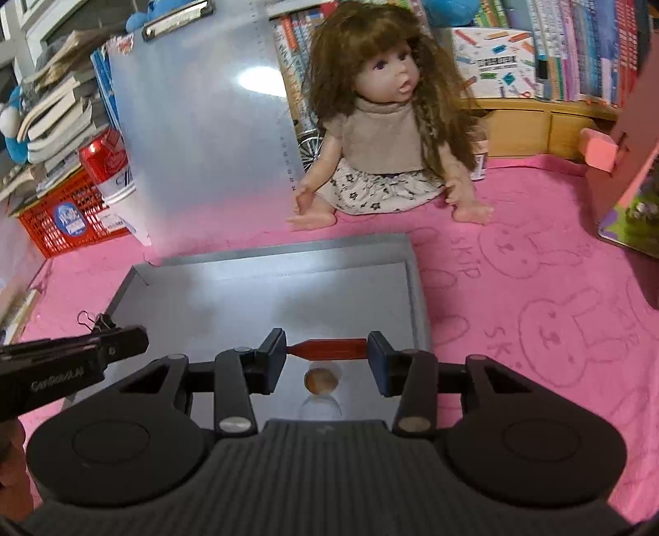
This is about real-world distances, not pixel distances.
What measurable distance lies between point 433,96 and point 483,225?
0.14m

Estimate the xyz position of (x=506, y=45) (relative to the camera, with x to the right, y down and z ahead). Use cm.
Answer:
(22.8, -27.4, 26.5)

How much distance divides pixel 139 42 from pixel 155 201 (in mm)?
227

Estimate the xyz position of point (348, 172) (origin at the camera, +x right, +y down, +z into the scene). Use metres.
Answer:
(0.026, -0.105, 0.346)

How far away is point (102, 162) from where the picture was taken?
298mm

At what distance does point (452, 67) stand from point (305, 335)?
0.30m

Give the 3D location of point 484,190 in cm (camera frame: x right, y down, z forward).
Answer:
(19.0, -8.7, 32.7)

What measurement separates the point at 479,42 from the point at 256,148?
0.31m

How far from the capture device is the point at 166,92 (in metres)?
0.31

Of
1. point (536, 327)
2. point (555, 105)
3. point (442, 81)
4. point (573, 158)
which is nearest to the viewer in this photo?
point (536, 327)

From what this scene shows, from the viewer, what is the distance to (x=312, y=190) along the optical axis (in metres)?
0.34

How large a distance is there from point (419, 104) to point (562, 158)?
0.26m

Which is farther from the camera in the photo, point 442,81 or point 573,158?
point 573,158

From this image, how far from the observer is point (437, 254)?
0.897 ft

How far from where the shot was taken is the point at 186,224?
0.37 m

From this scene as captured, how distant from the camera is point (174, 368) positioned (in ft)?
0.25

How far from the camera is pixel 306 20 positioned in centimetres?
29.3

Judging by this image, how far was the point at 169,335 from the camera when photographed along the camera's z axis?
0.860 feet

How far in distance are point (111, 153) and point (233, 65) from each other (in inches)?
7.43

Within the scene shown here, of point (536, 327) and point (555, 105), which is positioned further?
point (555, 105)

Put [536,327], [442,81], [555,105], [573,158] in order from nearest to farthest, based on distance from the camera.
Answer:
[536,327] < [442,81] < [555,105] < [573,158]

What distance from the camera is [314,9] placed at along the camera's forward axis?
0.28 metres
